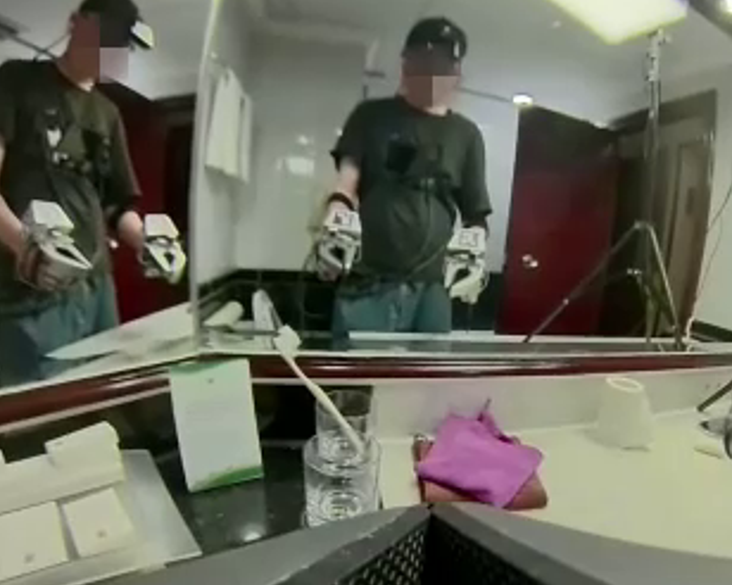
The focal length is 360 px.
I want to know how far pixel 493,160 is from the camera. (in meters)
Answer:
about 1.864 meters
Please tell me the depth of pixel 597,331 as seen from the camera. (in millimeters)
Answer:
about 1932 millimeters
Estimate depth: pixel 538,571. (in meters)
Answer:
about 0.054 meters
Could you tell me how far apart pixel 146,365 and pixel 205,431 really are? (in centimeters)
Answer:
about 11.1 centimeters
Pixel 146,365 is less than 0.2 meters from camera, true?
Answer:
no
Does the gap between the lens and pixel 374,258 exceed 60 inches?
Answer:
no
